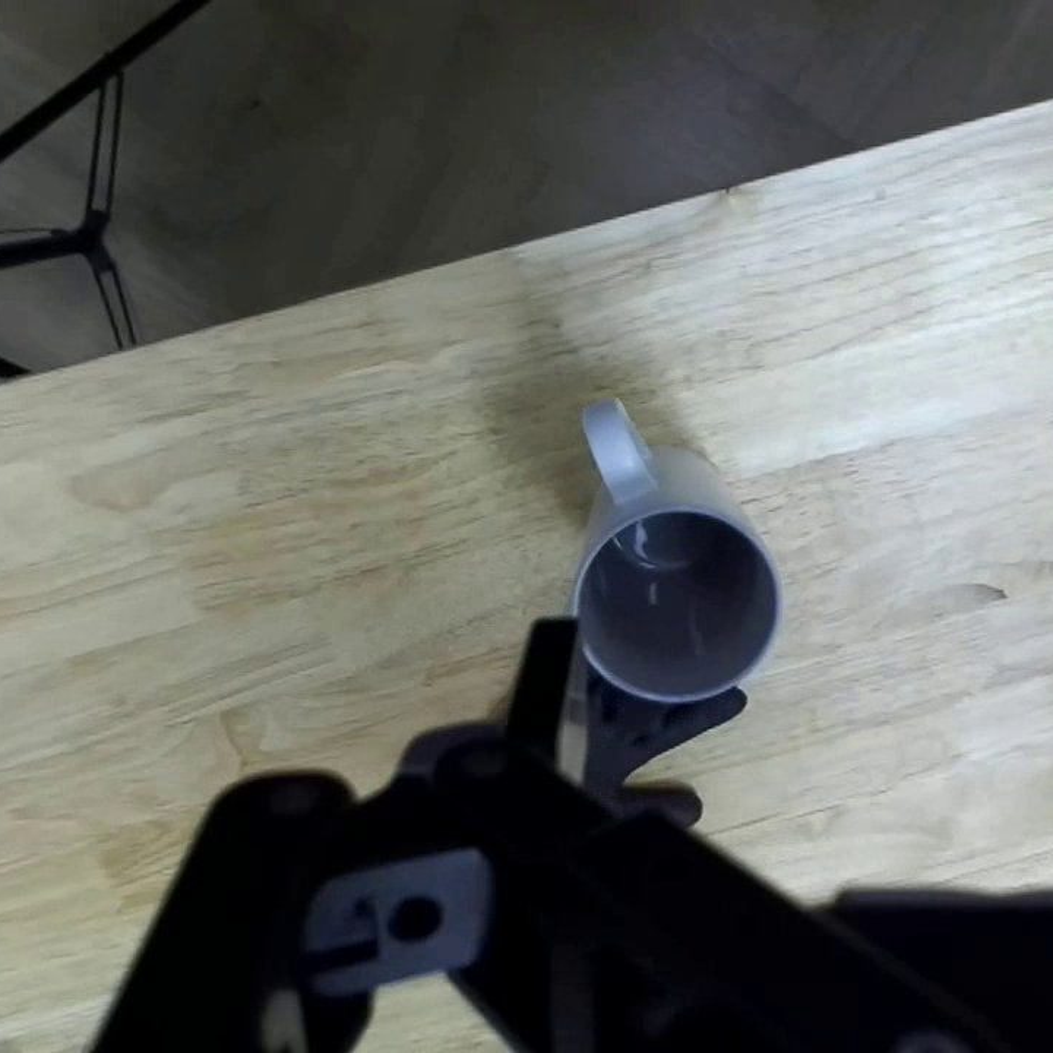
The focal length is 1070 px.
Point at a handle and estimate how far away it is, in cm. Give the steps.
Pixel: (622, 458)
Endpoints: (600, 399), (637, 496)
Span in pixels = √((637 - 600)² + (496 - 399)²) = 104 px
True span ≈ 4.2 cm
Distance = focal length · true span / span in pixels = 1070 · 4.2 / 104 = 43.2 cm
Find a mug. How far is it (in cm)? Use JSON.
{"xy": [674, 582], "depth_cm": 54.4}
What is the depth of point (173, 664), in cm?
55.7
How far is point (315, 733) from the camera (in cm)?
57.6
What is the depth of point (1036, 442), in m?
0.545
